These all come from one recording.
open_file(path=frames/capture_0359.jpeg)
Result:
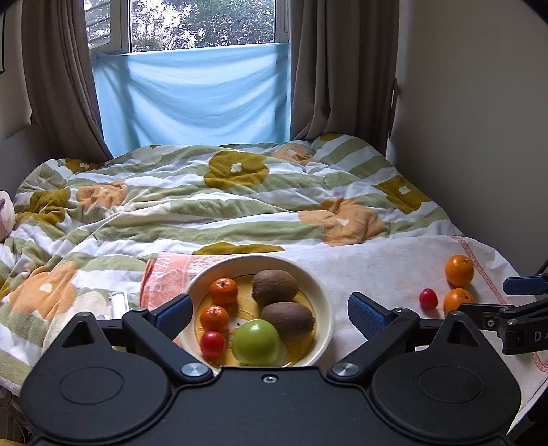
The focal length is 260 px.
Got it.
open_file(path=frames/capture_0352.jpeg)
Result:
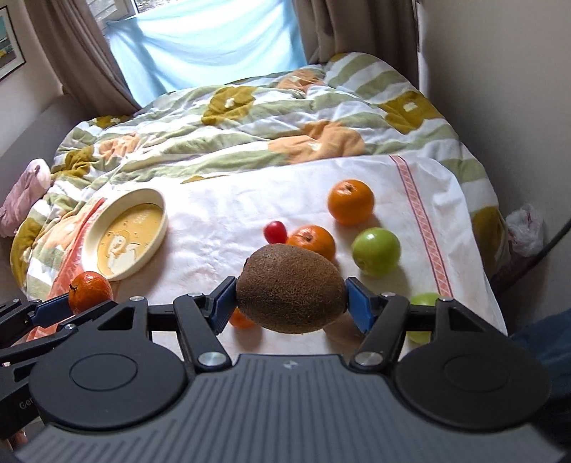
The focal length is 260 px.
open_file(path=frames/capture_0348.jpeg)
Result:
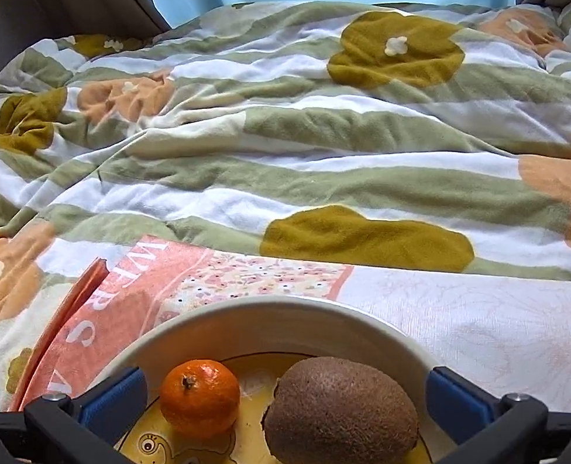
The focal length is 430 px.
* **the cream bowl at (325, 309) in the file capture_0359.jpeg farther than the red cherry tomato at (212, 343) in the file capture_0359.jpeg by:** 43 millimetres
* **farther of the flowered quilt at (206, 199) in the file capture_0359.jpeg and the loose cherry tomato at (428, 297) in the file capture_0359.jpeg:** The flowered quilt
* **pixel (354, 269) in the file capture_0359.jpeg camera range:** 410 millimetres
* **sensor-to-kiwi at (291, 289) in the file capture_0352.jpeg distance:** 115 millimetres
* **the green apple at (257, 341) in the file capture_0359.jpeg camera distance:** 257 millimetres
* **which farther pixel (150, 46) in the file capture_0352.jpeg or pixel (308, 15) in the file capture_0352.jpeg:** Pixel (150, 46) in the file capture_0352.jpeg
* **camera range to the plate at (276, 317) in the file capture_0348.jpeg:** 211 millimetres
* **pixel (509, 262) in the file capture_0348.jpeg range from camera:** 433 millimetres
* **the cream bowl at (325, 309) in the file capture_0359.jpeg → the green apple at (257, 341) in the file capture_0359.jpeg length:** 106 millimetres
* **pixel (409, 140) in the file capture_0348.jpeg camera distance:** 615 millimetres
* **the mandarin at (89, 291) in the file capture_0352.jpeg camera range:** 141 millimetres
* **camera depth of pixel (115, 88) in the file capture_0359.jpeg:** 1105 millimetres
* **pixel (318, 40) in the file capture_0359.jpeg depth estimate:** 940 millimetres
